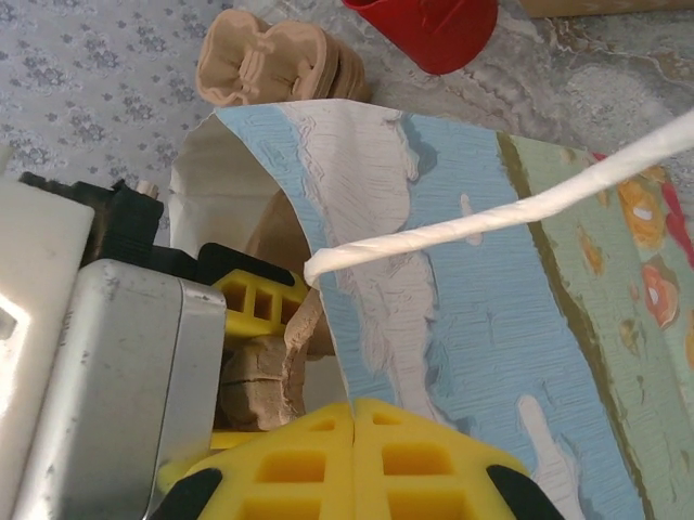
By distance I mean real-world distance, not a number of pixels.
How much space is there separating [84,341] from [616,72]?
38.0cm

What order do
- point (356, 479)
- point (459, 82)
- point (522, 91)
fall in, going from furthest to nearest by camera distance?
point (459, 82) > point (522, 91) > point (356, 479)

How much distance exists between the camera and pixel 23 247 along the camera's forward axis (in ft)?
0.206

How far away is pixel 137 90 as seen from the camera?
2.251 feet

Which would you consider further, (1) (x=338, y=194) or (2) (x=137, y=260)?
(1) (x=338, y=194)

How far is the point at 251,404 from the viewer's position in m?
0.134

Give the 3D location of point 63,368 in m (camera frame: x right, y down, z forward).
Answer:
(-0.041, 0.016, 0.061)

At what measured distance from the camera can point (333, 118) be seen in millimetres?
122

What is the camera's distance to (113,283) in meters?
0.066

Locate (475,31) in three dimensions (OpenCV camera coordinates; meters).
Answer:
(0.112, -0.203, 0.372)

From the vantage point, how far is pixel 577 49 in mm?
334

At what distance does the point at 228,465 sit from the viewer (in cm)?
6.5

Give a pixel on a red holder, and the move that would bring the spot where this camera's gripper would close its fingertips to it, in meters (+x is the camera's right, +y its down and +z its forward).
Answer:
(428, 26), offset (0.065, -0.229, 0.254)

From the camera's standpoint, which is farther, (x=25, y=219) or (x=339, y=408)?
(x=339, y=408)

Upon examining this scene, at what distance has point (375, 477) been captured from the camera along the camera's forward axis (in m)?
0.061

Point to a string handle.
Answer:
(380, 249)

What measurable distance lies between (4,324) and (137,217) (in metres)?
0.025

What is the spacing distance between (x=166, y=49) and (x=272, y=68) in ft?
1.260

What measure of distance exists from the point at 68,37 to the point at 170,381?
742mm
